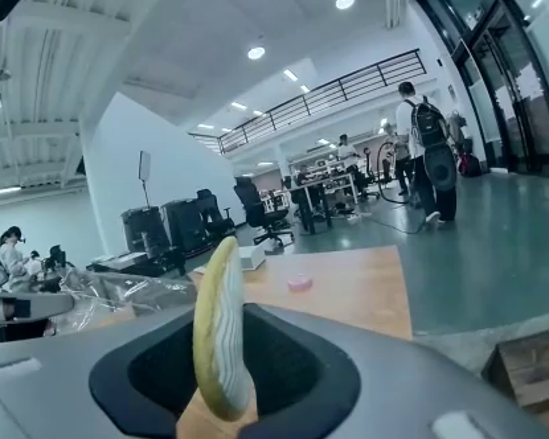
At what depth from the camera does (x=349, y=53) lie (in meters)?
4.872

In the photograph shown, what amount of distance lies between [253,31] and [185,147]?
12.786ft

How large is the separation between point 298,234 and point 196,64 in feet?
19.245

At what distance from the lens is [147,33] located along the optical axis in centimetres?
101.6

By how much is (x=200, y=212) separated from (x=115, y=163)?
5.706 ft

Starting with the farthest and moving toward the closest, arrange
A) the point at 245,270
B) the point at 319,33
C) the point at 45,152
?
the point at 319,33 → the point at 45,152 → the point at 245,270

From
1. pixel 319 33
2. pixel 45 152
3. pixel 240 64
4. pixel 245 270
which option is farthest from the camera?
pixel 240 64

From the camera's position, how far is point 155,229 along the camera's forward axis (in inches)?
100.21

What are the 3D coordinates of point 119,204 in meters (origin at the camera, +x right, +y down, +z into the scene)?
(-2.077, -0.192, 2.192)

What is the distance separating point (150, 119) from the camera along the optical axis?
316.6 centimetres

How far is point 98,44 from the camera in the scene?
98.8 centimetres

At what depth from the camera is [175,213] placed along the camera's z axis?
3.069 metres

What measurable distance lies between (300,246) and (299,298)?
80.51 inches

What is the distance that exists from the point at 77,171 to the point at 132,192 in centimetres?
215.9

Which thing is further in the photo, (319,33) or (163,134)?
(319,33)

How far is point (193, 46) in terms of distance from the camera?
4.140 m

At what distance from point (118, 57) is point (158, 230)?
2.250 meters

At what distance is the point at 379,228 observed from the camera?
2.588m

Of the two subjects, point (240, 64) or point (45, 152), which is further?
point (240, 64)

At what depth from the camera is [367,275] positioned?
62.2 cm

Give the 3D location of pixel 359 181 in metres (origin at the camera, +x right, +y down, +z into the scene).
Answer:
(2.068, -0.886, 4.812)

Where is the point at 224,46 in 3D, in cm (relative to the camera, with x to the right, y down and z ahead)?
(-120.7, -498.9, 451.3)

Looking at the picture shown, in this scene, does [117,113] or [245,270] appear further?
[117,113]
